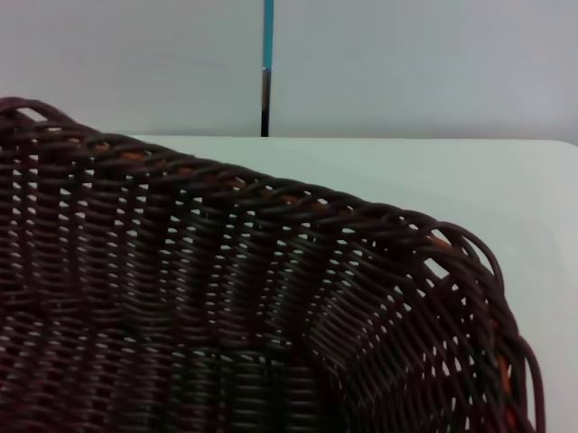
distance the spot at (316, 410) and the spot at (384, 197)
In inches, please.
8.4 inches

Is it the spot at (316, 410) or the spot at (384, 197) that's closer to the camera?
The spot at (316, 410)

